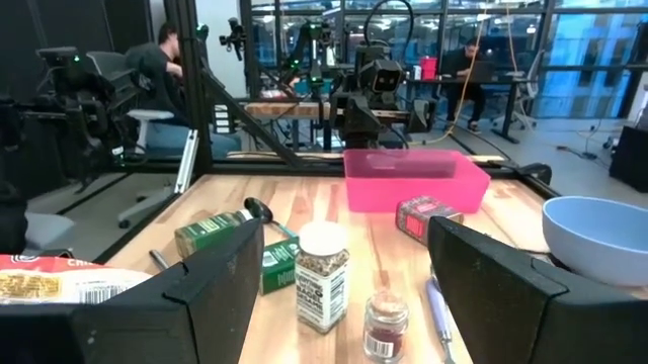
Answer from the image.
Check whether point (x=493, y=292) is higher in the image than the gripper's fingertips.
No.
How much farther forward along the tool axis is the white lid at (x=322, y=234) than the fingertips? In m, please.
0.186 m ahead.
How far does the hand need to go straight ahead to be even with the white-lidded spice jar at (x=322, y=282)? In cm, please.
About 16.2 cm.
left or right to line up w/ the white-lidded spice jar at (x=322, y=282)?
It's left for the white-lidded spice jar at (x=322, y=282).
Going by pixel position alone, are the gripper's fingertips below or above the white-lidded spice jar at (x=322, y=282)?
In the photo, the gripper's fingertips are above the white-lidded spice jar at (x=322, y=282).
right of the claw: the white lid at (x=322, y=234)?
no
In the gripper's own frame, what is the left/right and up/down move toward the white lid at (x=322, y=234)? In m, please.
In the gripper's frame, pointing the fingers straight at the white lid at (x=322, y=234) calls for a shift of 0.011 m left and 0.106 m down.
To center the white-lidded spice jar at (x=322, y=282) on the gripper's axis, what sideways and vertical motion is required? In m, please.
Move the gripper 0.011 m left and 0.144 m down.
